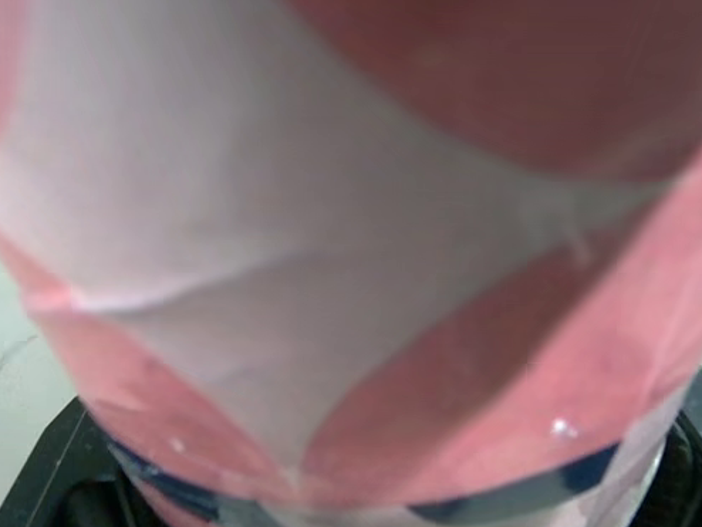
Find the distance between the point at column 475, row 22 and the camera. (in centimeters) Answer in a sentence. -> The depth at the point at column 475, row 22 is 6 cm.
From this vantage point, how far off is the point at column 492, row 30, in centimeters? Answer in a sentence. -> The camera sees the point at column 492, row 30 at a depth of 6 cm.
Can you tell if the point at column 348, row 56 is more than 7.3 cm away from the camera? -> No
From this vantage point, how far off is the point at column 77, row 178, in centimeters? Answer in a sentence. -> Along the camera's viewing axis, the point at column 77, row 178 is 6 cm out.
Is the separation between the point at column 84, row 0 and the camera under 2 cm? -> No
Roughly how far is the point at column 475, row 22 from the point at column 192, row 256 in the actual scene, in centimeters? Answer in a sentence. -> The direct distance between the point at column 475, row 22 and the point at column 192, row 256 works out to 4 cm.
Please report the distance between the lens and the point at column 192, row 256. (in centimeters) Answer in a sentence. -> Relative to the camera, the point at column 192, row 256 sits at a depth of 6 cm.
What distance separates the point at column 31, row 151 from the camera, in centimeters? Answer in a sentence. -> The distance between the camera and the point at column 31, row 151 comes out to 6 cm.
